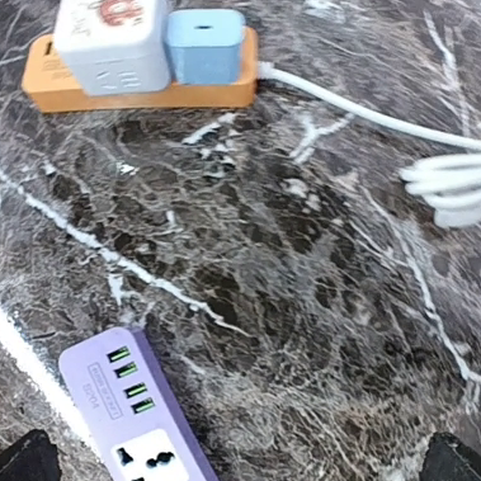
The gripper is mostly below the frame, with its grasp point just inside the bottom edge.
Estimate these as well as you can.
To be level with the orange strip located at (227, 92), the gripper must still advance 22.2 centimetres.
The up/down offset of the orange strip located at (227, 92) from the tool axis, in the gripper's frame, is 5.9 centimetres up.
